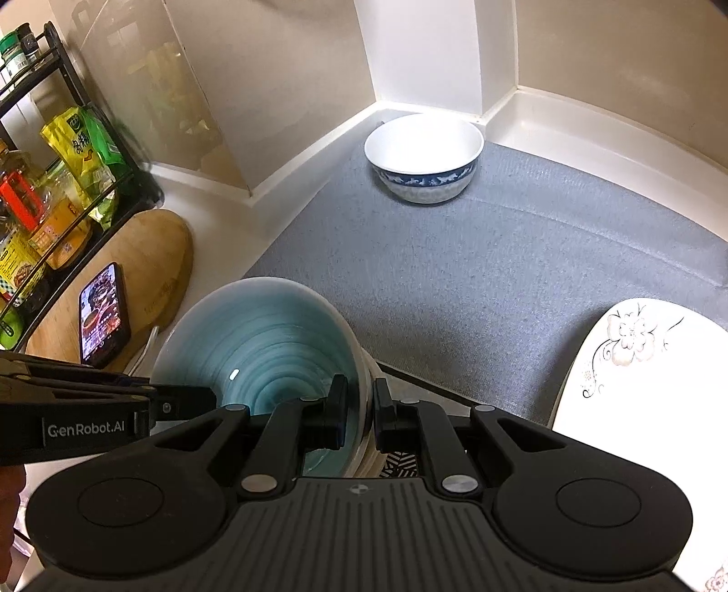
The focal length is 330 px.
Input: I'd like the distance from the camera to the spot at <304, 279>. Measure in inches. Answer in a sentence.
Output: Measured from the camera, the spot at <304, 279> is 11.8 in away.
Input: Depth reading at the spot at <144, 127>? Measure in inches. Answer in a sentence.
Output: The depth at the spot at <144, 127> is 14.4 in.
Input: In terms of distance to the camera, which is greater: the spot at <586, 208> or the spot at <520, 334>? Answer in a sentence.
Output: Measured from the camera, the farther of the spot at <586, 208> and the spot at <520, 334> is the spot at <586, 208>.
